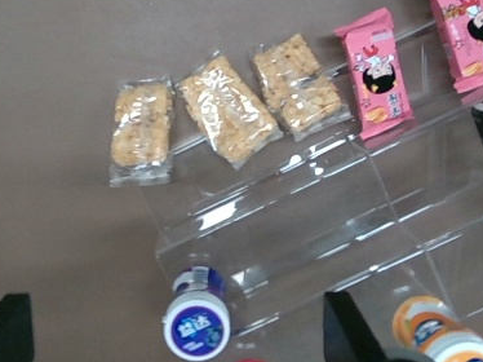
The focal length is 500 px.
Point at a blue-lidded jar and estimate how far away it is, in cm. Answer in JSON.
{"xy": [198, 322], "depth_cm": 41.1}
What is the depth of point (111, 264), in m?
0.584
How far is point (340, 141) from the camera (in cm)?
56.6
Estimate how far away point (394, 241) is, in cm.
57.6
